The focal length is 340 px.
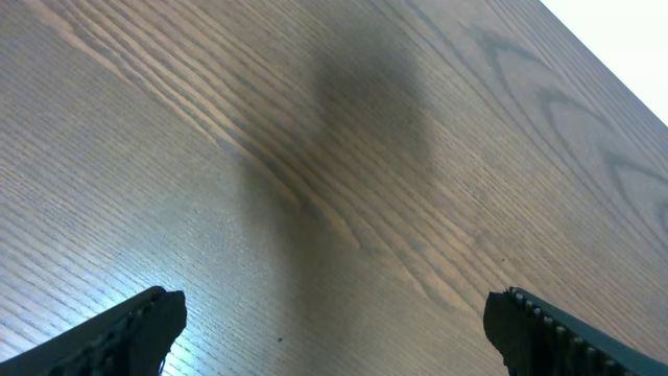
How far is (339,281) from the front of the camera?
0.27 meters

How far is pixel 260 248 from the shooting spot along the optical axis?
25.5 cm

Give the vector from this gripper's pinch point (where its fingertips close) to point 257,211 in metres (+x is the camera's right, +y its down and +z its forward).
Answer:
(-0.059, -0.016, 0.163)

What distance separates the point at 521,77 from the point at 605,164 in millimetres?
142

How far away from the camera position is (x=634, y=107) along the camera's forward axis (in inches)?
15.90

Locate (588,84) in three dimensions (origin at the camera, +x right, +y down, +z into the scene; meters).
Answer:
(0.288, -0.119, 0.385)

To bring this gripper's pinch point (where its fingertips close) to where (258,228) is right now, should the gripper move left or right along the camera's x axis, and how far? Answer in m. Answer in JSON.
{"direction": "left", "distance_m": 0.058}

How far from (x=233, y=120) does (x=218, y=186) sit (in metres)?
0.05

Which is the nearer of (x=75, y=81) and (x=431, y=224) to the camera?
(x=75, y=81)

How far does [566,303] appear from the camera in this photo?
336 millimetres

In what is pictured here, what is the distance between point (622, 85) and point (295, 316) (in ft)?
1.50

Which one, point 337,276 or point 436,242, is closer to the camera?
point 337,276

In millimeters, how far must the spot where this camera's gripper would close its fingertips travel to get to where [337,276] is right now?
179

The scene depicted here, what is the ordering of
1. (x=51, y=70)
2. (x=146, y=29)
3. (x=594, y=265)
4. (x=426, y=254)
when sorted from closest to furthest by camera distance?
(x=51, y=70) → (x=146, y=29) → (x=426, y=254) → (x=594, y=265)

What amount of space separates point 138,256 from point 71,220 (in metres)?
0.05

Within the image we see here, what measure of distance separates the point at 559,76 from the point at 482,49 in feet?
0.34

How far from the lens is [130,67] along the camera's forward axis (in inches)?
9.62

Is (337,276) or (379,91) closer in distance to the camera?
(337,276)

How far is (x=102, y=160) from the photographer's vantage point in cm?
23.2

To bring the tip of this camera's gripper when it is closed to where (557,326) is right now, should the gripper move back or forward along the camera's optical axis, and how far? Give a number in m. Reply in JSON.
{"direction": "back", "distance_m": 0.022}

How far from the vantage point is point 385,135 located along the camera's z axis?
0.30 metres

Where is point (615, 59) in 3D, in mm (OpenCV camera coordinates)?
(322, -150, 388)

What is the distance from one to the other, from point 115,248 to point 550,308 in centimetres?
24.9

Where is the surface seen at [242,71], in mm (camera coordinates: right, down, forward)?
(-75, -93, 268)

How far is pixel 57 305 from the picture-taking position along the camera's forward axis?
0.703ft

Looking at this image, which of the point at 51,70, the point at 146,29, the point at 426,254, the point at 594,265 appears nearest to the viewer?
the point at 51,70

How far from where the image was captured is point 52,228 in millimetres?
218
